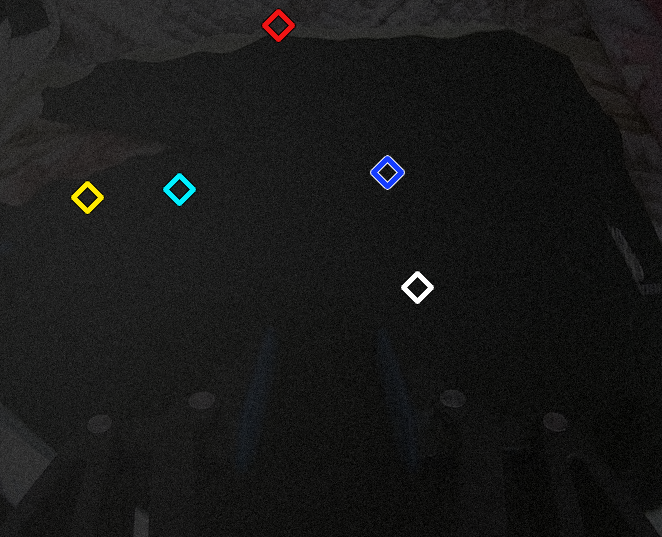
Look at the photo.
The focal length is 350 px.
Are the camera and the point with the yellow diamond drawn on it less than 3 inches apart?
No.
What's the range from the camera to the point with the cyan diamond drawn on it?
Approx. 7.5 inches.
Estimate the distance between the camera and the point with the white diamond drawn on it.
Approx. 5.3 inches.
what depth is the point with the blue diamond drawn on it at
Approx. 6.8 inches.
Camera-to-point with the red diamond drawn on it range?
Approx. 14.5 inches.
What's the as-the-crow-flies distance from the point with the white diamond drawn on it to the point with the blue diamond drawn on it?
Approx. 2.7 inches.
